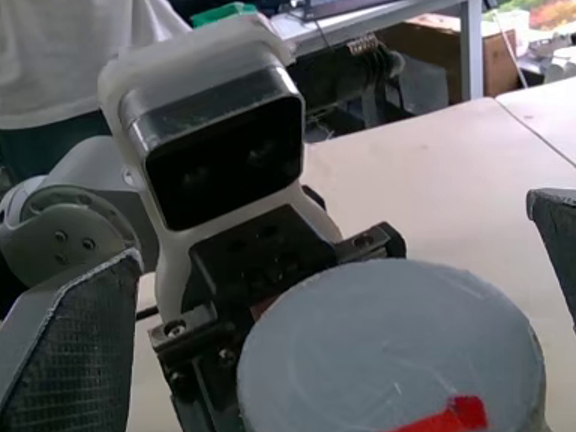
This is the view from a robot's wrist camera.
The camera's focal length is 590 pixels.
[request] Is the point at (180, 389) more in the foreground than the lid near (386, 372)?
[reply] no
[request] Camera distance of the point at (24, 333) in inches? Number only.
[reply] 2.8
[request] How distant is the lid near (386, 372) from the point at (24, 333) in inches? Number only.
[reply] 1.8
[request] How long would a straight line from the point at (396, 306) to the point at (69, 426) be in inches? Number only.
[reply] 1.8
